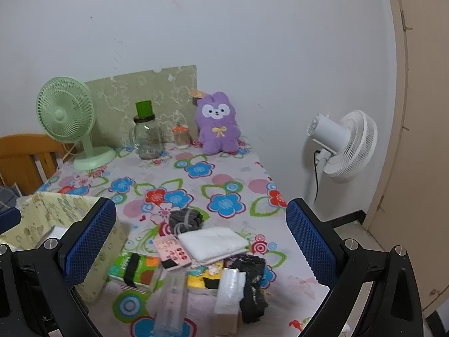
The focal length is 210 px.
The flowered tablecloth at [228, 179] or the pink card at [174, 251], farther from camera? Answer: flowered tablecloth
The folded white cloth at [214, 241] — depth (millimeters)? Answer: 277
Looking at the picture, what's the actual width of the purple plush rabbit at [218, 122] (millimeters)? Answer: 130
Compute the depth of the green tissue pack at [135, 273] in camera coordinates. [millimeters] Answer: 243
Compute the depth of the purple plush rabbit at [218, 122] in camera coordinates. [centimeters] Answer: 65.5
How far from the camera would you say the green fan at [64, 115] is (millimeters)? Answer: 511
